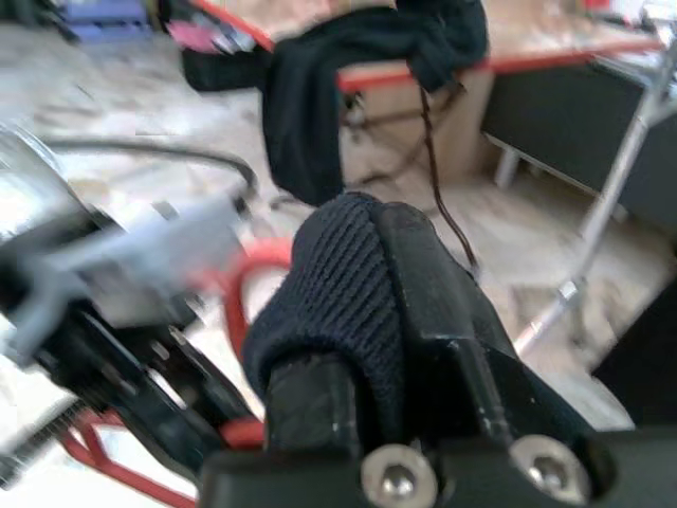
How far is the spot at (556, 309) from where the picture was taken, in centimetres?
88.4 centimetres
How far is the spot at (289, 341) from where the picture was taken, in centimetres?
8.1 centimetres
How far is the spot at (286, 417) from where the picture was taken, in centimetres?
7.3 centimetres
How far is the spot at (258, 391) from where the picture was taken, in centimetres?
8.5 centimetres
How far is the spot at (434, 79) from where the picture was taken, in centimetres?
66.8 centimetres
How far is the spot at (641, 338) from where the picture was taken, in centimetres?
81.8 centimetres
